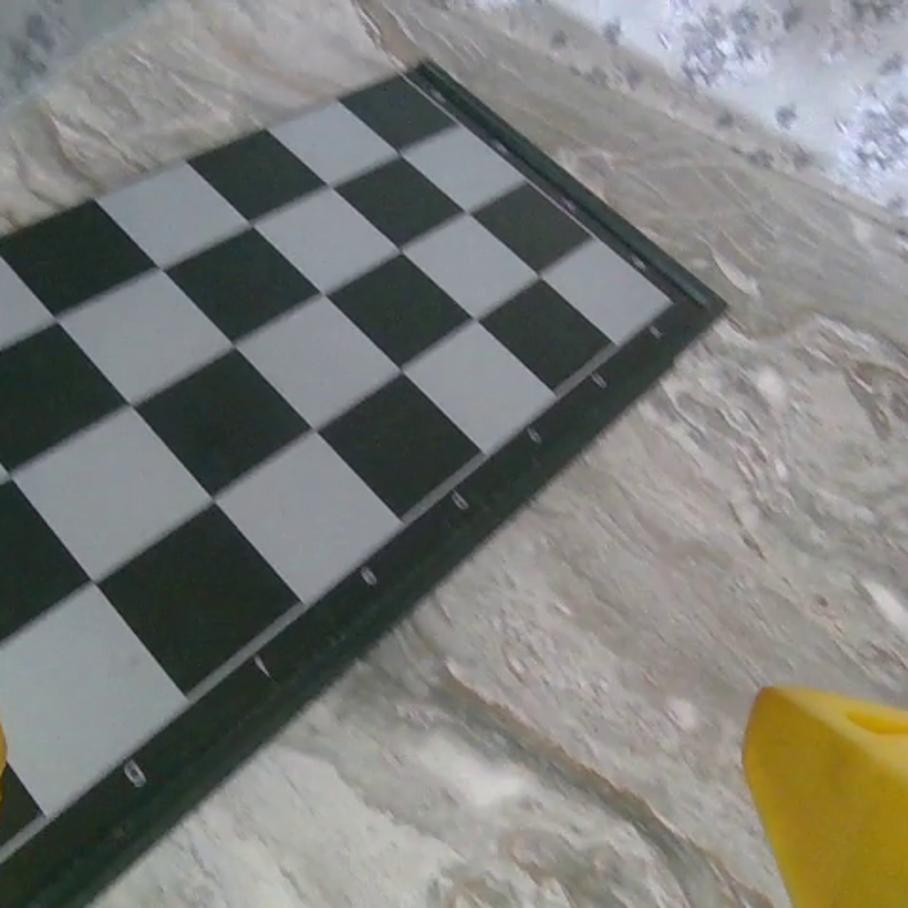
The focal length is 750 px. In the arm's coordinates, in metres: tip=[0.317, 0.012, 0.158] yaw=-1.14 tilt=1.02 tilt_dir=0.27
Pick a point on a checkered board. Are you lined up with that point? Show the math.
Checkered board: at (120, 471)
Where the gripper would land, going straight down: (249, 833)
Offset right in the image ≈ -0.048 m
Offset up in the image ≈ 0.088 m
Image right, in the arm's axes = (cos(yaw), sin(yaw)) = (cos(-1.14), sin(-1.14)) = (0.418, -0.909)
Image up, in the arm's axes = (-sin(yaw), cos(yaw)) = (0.909, 0.418)
Move = offset right × image right + offset up × image up = -0.048 × (0.418, -0.909) + 0.088 × (0.909, 0.418) = (0.060, 0.080) m
New position = tip + move = (0.317, 0.012) + (0.060, 0.080) = (0.377, 0.092) m
Length of the move = √(0.060² + 0.080²) = 0.100 m
Lined up (within 0.02 m)? 0.100 ≥ 0.02, so no
